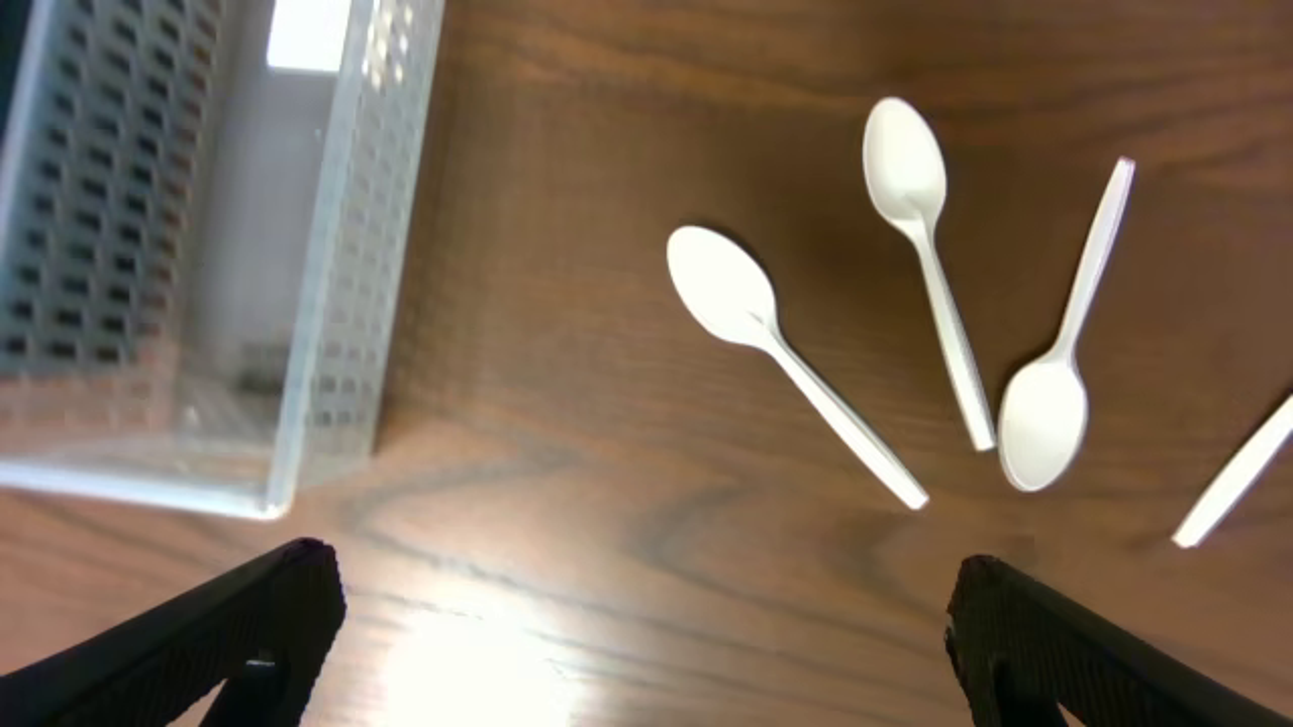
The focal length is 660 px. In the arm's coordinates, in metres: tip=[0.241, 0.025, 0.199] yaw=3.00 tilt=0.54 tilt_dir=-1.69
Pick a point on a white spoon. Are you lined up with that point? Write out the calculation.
White spoon: pixel (1043, 406)
Where the gripper would land: (648, 485)
Gap right in the picture ≈ 0.182 m
Gap up in the picture ≈ 0.038 m
Picture right, in the arm's axes = (cos(yaw), sin(yaw)) = (cos(3.00), sin(3.00)) = (-0.990, 0.141)
Picture up, in the arm's axes = (-sin(yaw), cos(yaw)) = (-0.141, -0.990)
Move = gap right · picture right + gap up · picture up = 0.182 · (-0.990, 0.141) + 0.038 · (-0.141, -0.990) = (-0.186, -0.012) m
Goal = tip + move = (0.241, 0.025) + (-0.186, -0.012) = (0.055, 0.013) m
Distance to move = √((-0.186)² + (-0.012)²) = 0.186 m
Lined up (within 0.02 m)? 0.186 ≥ 0.02, so no
